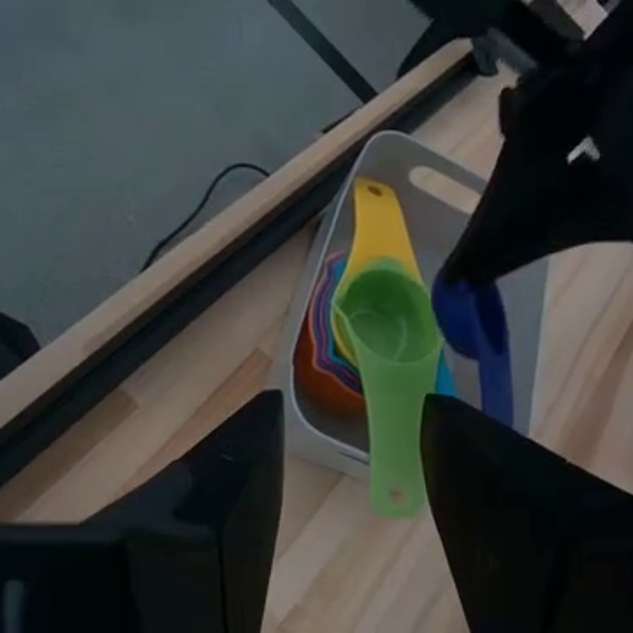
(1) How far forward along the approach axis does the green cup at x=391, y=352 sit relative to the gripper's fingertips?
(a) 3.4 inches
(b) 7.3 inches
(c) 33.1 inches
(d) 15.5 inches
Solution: b
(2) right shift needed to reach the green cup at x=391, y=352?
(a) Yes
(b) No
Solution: a
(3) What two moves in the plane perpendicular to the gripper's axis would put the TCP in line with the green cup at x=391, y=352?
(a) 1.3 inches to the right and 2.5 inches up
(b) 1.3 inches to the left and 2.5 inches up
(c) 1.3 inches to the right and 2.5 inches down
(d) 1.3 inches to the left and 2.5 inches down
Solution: c
